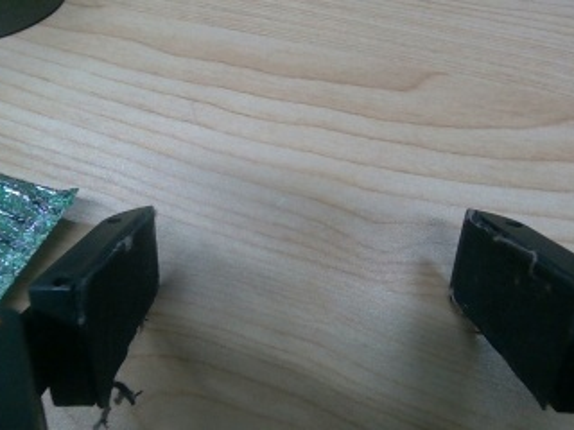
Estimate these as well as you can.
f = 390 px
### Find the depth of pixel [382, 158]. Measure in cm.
12.3

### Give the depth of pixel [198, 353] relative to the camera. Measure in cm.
9.4

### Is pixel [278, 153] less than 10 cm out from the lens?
No

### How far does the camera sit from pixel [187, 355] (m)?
0.094

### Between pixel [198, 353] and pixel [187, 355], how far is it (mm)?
3

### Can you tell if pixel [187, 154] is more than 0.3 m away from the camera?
No

